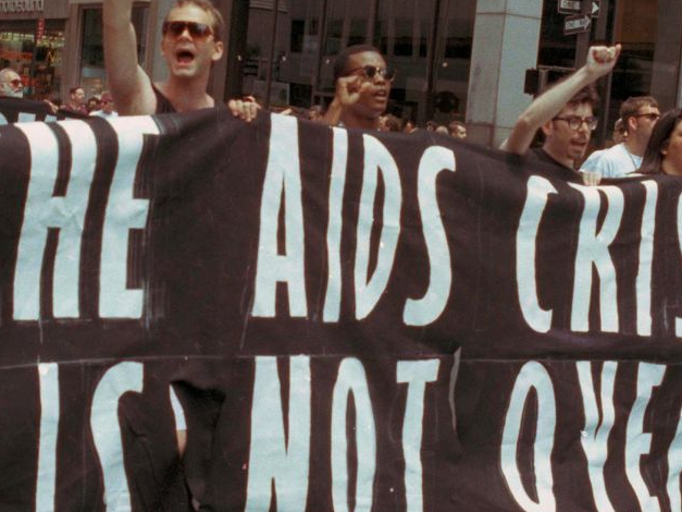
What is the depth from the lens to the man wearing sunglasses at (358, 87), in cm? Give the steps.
Opposite edges: (371, 45), (349, 128)
Real size parallel to the image plane ~ 32.9 cm
Size in pixels = sqrt((371 - 349)**2 + (128 - 45)**2) = 86 px
Focal length ~ 1400 px
Distance = focal length * real size / size in pixels = 1400 * 32.9 / 86 = 535.6 cm
